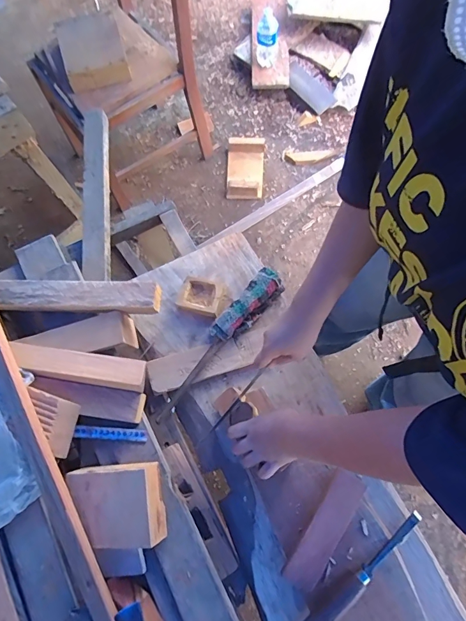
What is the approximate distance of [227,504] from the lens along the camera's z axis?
26.83 inches

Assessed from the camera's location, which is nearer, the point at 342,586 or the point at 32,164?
the point at 342,586

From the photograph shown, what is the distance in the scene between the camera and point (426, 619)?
1.927 feet

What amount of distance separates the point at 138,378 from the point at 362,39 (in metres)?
2.00

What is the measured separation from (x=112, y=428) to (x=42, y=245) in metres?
0.40

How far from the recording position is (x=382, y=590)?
610 mm

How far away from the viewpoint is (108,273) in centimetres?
81.5

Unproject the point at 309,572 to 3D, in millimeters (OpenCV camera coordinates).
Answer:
(117, 402, 594)

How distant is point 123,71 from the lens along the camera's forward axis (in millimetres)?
1286

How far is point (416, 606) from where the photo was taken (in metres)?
0.60

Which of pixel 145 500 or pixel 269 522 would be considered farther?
pixel 269 522

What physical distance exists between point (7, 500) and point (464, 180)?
2.309 ft

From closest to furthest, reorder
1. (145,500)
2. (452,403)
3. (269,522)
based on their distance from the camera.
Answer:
(452,403), (145,500), (269,522)

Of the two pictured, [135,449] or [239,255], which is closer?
[135,449]

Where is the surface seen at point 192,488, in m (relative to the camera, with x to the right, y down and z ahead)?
(-0.070, 0.307, 0.668)

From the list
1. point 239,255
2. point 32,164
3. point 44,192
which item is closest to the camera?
point 239,255

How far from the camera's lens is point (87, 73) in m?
1.23

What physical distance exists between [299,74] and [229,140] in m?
0.53

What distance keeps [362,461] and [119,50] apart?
142.7 centimetres

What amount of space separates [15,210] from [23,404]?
1362 millimetres

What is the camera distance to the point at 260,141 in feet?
5.79

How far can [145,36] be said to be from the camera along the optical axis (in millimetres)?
1374

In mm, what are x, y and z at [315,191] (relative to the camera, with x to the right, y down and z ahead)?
(356, -512, 1668)
